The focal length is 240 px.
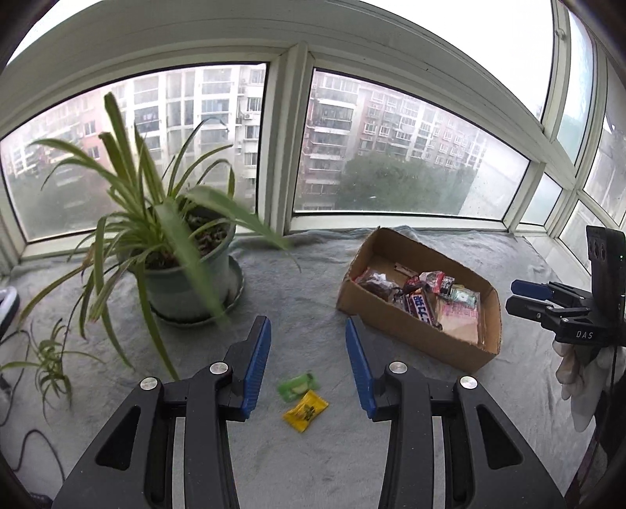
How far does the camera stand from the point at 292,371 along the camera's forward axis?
0.874 feet

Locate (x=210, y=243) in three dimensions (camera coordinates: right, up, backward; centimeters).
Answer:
(-11.2, 1.9, -25.9)

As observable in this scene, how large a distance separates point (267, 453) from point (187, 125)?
0.454 metres

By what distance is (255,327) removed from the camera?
4.13 inches

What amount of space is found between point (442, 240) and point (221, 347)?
21.72 inches

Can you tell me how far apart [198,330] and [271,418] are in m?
0.147

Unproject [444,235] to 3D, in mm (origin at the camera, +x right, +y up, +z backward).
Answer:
(365, 65, -569)

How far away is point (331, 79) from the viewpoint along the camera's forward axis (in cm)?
31.1

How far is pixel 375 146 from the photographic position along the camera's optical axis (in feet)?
1.386

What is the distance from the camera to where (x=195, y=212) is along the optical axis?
0.302 meters

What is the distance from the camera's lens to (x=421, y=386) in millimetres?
64

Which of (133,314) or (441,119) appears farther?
(441,119)

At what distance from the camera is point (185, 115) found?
29.0 centimetres

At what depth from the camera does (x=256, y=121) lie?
0.336 metres

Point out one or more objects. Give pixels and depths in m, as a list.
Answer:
- grey blanket (297,305): 0.342 m
- plant pot (184,282): 0.226 m
- yellow candy (305,410): 0.224 m
- green candy (295,386): 0.249 m

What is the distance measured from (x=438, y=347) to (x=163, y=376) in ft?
1.166

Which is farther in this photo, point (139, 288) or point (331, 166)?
point (331, 166)

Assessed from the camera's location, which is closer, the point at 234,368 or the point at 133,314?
the point at 234,368
